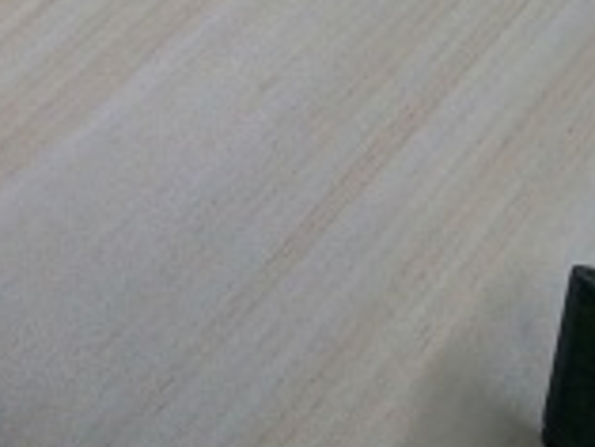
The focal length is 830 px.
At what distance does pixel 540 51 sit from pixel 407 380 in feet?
0.209

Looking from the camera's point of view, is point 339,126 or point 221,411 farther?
point 339,126

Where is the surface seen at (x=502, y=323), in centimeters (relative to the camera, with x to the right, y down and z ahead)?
(2.7, 1.4, 11.7)

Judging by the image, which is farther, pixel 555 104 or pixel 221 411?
pixel 555 104

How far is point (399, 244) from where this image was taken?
0.395 ft

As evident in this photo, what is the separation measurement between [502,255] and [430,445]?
0.100 feet

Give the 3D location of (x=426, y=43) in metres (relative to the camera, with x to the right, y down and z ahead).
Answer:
(0.020, -0.029, 0.141)

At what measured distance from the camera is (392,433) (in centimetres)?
10.6

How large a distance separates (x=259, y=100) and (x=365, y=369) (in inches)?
1.80

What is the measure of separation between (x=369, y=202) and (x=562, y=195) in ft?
0.094

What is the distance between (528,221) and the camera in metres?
0.126

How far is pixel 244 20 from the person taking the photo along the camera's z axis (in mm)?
138

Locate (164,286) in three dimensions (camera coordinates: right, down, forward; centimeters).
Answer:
(-1.8, 0.9, 11.1)

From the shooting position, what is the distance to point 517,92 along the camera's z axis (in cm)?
13.8

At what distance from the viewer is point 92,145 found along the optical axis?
121 millimetres

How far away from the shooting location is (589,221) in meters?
0.127

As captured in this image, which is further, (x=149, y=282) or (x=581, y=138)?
(x=581, y=138)

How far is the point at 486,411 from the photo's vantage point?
4.32 inches

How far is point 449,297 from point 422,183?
0.061 feet

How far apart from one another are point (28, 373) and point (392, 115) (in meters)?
0.068

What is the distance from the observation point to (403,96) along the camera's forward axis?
134 mm
